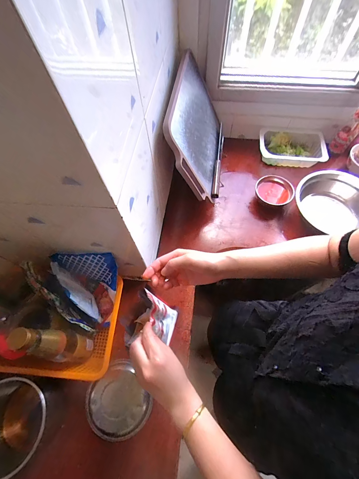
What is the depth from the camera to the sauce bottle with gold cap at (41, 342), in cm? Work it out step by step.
Opposite edges: (2, 342), (93, 348)
True span across the view ≈ 17.7 cm
Apparent span = √((93 - 2)² + (348 - 342)²) = 91 px
Focal length ≈ 220 px
Depth = focal length × true span / apparent span = 220 × 17.7 / 91 = 42.8 cm
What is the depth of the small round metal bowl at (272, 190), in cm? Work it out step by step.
Opposite edges: (254, 190), (294, 190)
True span across the view ≈ 12.9 cm
Apparent span = 294 - 254 = 40 px
Depth = focal length × true span / apparent span = 220 × 12.9 / 40 = 71.0 cm
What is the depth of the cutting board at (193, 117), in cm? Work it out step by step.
Opposite edges: (187, 50), (213, 202)
True span across the view ≈ 43.4 cm
Apparent span = √((213 - 187)² + (202 - 50)²) = 154 px
Depth = focal length × true span / apparent span = 220 × 43.4 / 154 = 62.0 cm
